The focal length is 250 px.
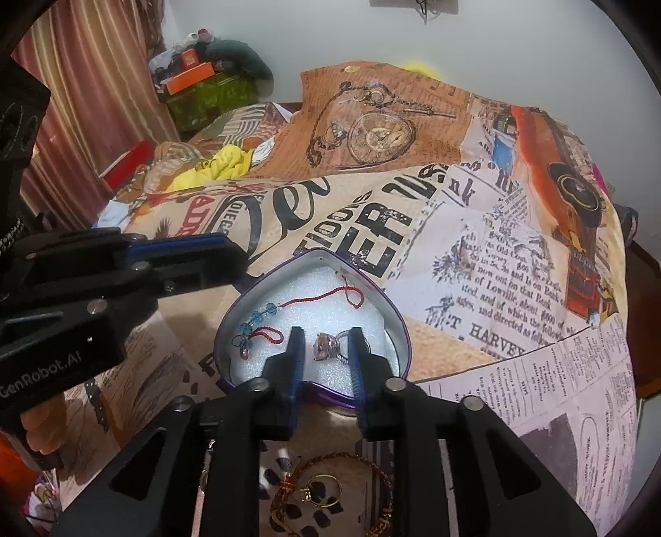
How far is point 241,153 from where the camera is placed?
527 millimetres

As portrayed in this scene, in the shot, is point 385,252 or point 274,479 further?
point 385,252

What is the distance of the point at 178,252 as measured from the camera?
0.089m

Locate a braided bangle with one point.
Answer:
(372, 466)

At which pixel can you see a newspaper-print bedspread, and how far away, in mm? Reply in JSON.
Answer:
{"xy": [495, 256], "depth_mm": 174}

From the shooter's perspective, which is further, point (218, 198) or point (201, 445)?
point (218, 198)

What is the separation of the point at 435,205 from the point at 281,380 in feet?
0.619

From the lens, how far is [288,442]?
115mm

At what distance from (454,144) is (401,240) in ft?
0.837

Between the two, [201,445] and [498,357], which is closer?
[201,445]

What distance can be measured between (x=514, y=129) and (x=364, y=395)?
64.6 centimetres

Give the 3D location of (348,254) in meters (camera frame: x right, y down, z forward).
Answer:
(0.021, -0.015, 0.199)

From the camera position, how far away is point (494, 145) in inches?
13.46

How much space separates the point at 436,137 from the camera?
1.130ft

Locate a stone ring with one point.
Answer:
[328,346]

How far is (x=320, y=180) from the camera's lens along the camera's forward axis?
0.282 m

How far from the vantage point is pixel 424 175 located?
0.271m

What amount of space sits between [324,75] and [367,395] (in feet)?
2.028

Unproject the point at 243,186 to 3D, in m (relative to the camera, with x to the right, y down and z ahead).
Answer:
(-0.119, -0.132, 0.361)

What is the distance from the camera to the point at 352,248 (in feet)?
0.654

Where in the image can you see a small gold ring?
(320, 493)

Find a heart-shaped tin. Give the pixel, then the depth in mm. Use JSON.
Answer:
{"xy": [399, 330], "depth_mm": 126}
